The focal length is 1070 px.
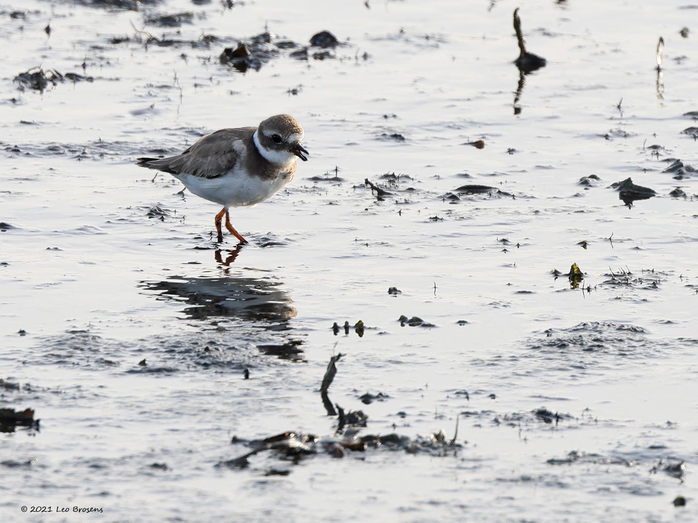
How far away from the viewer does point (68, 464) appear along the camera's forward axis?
6129mm

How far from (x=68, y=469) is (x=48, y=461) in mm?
163

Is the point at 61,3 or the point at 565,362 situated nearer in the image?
the point at 565,362

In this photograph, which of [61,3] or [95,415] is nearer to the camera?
[95,415]

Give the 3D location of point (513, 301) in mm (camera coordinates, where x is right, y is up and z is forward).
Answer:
(1425, -346, 9258)

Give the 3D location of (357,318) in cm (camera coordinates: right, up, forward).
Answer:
(7, -47, 884)

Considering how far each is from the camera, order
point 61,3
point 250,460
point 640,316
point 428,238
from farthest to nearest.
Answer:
point 61,3
point 428,238
point 640,316
point 250,460

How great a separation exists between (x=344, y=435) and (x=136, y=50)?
14.2m

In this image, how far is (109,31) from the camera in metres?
20.6

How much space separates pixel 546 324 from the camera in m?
8.69

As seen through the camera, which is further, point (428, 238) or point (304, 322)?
point (428, 238)

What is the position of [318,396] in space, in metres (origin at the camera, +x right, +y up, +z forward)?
(-0.20, -0.91, 7.21)

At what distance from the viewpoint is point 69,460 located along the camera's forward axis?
243 inches

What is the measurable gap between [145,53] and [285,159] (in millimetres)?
9242

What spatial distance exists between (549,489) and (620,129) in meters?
10.2

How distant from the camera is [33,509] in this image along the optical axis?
5637 mm

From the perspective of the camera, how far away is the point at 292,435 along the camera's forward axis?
6457 mm

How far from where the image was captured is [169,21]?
834 inches

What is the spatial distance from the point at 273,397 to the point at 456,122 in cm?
911

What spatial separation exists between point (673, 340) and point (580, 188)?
472cm

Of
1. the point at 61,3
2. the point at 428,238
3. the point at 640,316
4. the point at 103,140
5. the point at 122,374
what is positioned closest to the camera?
the point at 122,374

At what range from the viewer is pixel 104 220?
37.2ft

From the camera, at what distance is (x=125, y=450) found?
20.7ft
